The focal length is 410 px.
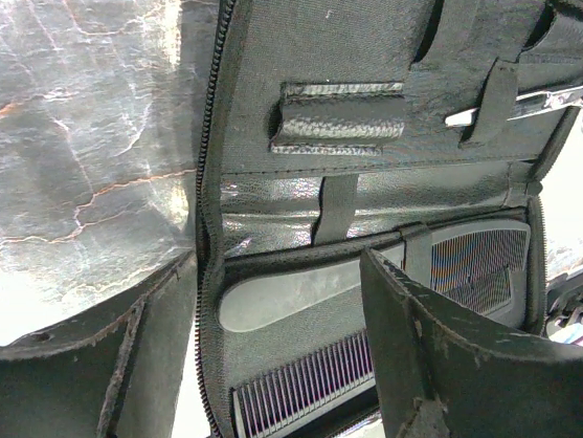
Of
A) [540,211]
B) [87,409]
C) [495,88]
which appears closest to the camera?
[87,409]

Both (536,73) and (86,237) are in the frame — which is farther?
(536,73)

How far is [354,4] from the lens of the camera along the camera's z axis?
0.13 metres

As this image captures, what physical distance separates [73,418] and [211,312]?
8.9 centimetres

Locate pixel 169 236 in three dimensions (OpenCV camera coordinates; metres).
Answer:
(-0.044, 0.006, 0.147)

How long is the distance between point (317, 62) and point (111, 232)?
88 mm

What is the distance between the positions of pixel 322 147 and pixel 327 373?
10.2 centimetres

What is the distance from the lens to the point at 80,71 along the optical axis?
10.7cm

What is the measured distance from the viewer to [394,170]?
0.18 metres

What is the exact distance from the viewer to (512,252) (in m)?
0.25

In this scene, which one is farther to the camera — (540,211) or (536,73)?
(540,211)

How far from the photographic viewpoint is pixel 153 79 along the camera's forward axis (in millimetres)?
118

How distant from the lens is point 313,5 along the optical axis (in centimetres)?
12.0

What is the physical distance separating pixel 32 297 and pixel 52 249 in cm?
1.9

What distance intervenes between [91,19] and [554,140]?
24.3cm

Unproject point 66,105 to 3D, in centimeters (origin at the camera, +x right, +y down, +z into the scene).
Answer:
(-6.2, -3.1, 10.9)

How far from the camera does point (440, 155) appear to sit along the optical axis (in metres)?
0.19

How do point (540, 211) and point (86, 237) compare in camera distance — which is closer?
point (86, 237)

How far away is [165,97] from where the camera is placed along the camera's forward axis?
12.2 cm

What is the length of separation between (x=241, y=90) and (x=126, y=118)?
0.116 feet

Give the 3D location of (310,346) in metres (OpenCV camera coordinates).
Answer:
(0.008, 0.056, 0.181)

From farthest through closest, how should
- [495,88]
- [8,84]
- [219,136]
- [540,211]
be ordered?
[540,211] > [495,88] > [219,136] > [8,84]

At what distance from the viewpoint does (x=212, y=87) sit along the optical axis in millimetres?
119
